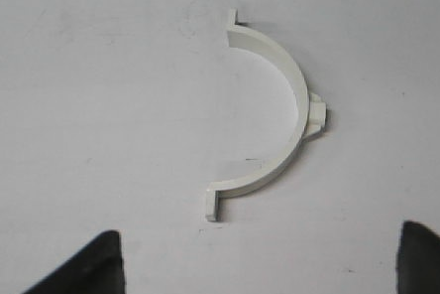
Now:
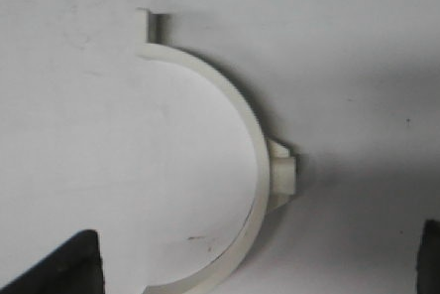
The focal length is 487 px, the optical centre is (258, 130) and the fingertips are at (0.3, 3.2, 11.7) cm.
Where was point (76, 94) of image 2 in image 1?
[180, 63]
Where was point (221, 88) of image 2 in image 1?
[277, 64]
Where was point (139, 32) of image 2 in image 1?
[230, 20]
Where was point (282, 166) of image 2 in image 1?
[318, 105]
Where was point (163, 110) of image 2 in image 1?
[235, 76]
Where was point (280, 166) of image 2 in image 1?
[316, 104]
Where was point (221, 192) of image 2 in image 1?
[271, 130]
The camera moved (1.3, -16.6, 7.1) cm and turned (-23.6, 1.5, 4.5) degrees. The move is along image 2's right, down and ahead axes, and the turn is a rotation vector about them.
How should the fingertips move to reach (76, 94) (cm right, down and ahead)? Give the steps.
In image 1: (180, 63)
Lens distortion: small
Without the rotation = (180, 63) rotated by (23.6, -1.5, -4.5) degrees = (139, -160)
Shift in y = -160 - 94 = -254 px
Pixels from centre = -160 - 130 = -290 px
Depth = (focal length * move down - pixels from centre * move ahead) / shift = (487 * (-16.6) - (-290) * 7.1) / (-254) = (-8084.2 - (-2059)) / (-254) = -6025.2 / (-254) = 23.7 cm
Right of the camera = (x - centre x) * depth / focal length = (76 - 258) * 23.7 / 487 = -8.9 cm
Down from the camera = (y - centre y) * depth / focal length = (94 - 130) * 23.7 / 487 = -1.8 cm
From the fingertips = (right, down, depth) - fingertips = (-8.9, -1.8, 23.7) - (0.3, 3.2, 11.7) = (-9.2, -5.0, 12.0) cm
Would closing now pinch that exact spot? no
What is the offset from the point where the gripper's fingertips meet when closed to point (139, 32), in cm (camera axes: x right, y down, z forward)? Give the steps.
In image 1: (230, 20)
Lens distortion: small
Without the rotation = (230, 20) rotated by (23.6, -1.5, -4.5) degrees = (190, -224)
Shift in y = -224 - 32 = -256 px
Pixels from centre = -224 - 130 = -354 px
Depth = (focal length * move down - pixels from centre * move ahead) / shift = (487 * (-16.6) - (-354) * 7.1) / (-256) = (-8084.2 - (-2513.4)) / (-256) = -5570.8 / (-256) = 21.8 cm
Right of the camera = (x - centre x) * depth / focal length = (139 - 258) * 21.8 / 487 = -5.3 cm
Down from the camera = (y - centre y) * depth / focal length = (32 - 130) * 21.8 / 487 = -4.4 cm
From the fingertips = (right, down, depth) - fingertips = (-5.3, -4.4, 21.8) - (0.3, 3.2, 11.7) = (-5.6, -7.6, 10.1) cm
Would closing now pinch that exact spot? no
